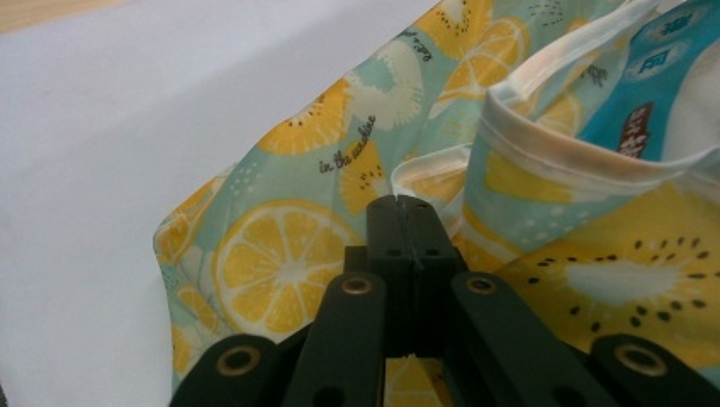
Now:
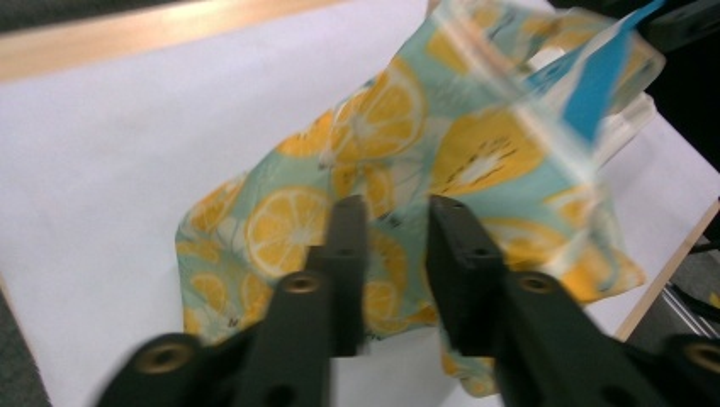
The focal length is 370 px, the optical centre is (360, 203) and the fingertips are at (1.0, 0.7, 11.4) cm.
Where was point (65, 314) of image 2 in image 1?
[35, 334]
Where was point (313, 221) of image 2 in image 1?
[310, 250]
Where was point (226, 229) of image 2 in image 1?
[192, 262]
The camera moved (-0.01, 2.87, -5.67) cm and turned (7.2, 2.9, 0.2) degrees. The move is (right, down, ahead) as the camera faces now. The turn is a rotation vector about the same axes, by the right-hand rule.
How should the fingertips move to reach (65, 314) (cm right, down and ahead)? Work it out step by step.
Match in image 1: (35, 334)
Lens distortion: small
With the camera's turn undone = (35, 334) rotated by (-7.2, -2.9, -0.2) degrees = (-19, 399)
Parallax in y = 399 - 314 = 85 px
Pixels from centre = 399 - 203 = 196 px
Depth = (focal length * move down - pixels from centre * move ahead) / parallax = (370 * 2.87 - 196 * (-5.67)) / 85 = (1061.9 - (-1111.32)) / 85 = 2173.22 / 85 = 25.6 cm
Right of the camera ~ -20.7 cm
Down from the camera ~ 7.7 cm
Offset = (right, down, depth) - fingertips = (-20.7, 7.7, 25.6) - (1.0, 0.7, 11.4) = (-21.7, 7.0, 14.2) cm
Would the fingertips close on that exact spot? no
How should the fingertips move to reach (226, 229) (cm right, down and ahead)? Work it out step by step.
Match in image 1: (192, 262)
Lens distortion: small
With the camera's turn undone = (192, 262) rotated by (-7.2, -2.9, -0.2) degrees = (164, 314)
Parallax in y = 314 - 229 = 85 px
Pixels from centre = 314 - 203 = 111 px
Depth = (focal length * move down - pixels from centre * move ahead) / parallax = (370 * 2.87 - 111 * (-5.67)) / 85 = (1061.9 - (-629.37)) / 85 = 1691.27 / 85 = 19.9 cm
Right of the camera = (x - centre x) * depth / focal length = (226 - 360) * 19.9 / 370 = -7.2 cm
Down from the camera = (y - centre y) * depth / focal length = (229 - 203) * 19.9 / 370 = 1.4 cm
Offset = (right, down, depth) - fingertips = (-7.2, 1.4, 19.9) - (1.0, 0.7, 11.4) = (-8.2, 0.7, 8.5) cm
Would the fingertips close on that exact spot? no
